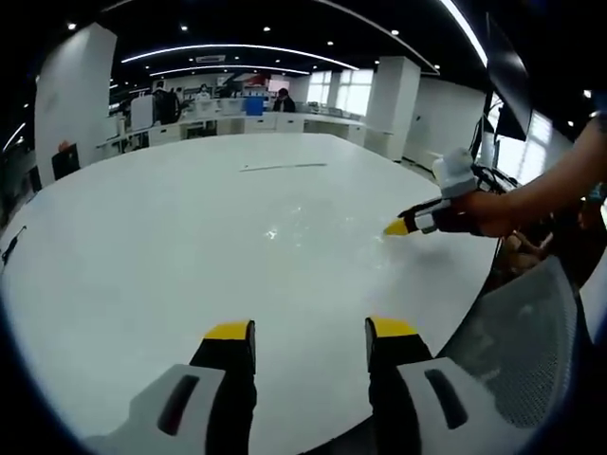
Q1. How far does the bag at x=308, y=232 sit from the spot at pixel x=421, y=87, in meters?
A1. Approx. 5.691 meters

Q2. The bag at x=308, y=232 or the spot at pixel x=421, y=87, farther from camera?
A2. The spot at pixel x=421, y=87

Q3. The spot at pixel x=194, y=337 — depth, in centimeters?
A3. Approx. 16.8 centimeters

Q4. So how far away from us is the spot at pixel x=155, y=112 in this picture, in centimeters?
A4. Approx. 135.0 centimeters

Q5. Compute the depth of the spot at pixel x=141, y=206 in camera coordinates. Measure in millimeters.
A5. Approx. 349 millimeters

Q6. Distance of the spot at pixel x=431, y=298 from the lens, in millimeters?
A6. Approx. 251 millimeters

